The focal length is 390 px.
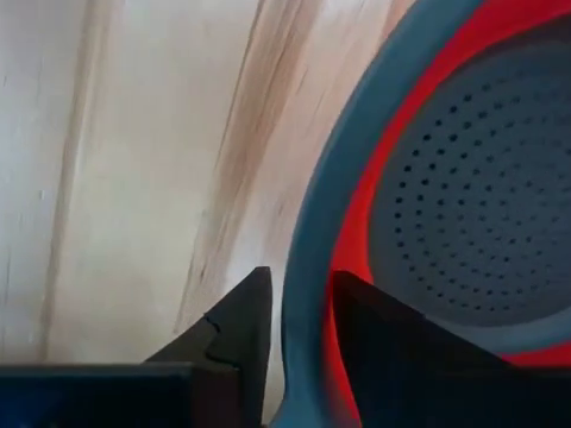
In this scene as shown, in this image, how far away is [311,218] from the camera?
8.2 cm

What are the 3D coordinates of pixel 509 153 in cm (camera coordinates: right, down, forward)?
(7.9, -2.1, 13.9)

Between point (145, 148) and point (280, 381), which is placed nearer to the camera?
point (145, 148)

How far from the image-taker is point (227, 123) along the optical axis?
14.2cm

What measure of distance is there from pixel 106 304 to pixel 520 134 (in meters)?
0.176

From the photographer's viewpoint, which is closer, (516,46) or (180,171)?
(516,46)

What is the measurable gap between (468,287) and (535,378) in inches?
5.19

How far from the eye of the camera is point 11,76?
0.130m

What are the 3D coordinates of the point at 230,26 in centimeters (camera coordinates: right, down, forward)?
(-1.9, -6.4, 13.1)

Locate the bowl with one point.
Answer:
(351, 244)

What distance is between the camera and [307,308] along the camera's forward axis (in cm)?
8.7

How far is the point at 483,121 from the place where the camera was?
0.133m

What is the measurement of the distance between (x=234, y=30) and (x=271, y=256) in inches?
3.45

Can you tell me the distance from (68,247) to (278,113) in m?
0.102

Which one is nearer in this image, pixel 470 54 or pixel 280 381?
pixel 470 54

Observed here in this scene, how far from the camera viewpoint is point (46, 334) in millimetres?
168

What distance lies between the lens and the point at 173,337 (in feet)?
0.570

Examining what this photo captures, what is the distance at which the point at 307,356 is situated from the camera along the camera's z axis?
0.295ft
